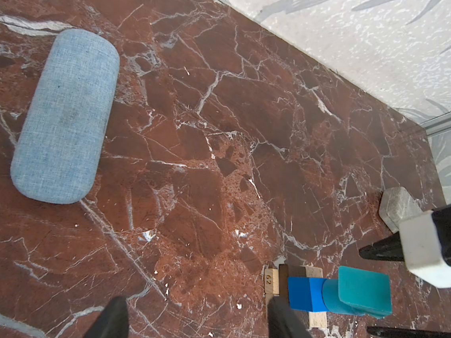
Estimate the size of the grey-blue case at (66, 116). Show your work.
True size ~ 15.6 cm
Opposite edges: (44, 202), (89, 32)
Size in the image = sqrt((89 - 44)**2 + (202 - 32)**2) = 176 px
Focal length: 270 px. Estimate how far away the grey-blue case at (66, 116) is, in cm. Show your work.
Depth = focal length * true size / size in the image = 270 * 15.6 / 176 = 23.9 cm
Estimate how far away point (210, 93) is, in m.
0.36
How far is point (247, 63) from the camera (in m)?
0.42
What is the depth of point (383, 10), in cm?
48.0
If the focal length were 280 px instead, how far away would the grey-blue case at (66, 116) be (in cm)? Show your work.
Depth = focal length * true size / size in the image = 280 * 15.6 / 176 = 24.8 cm
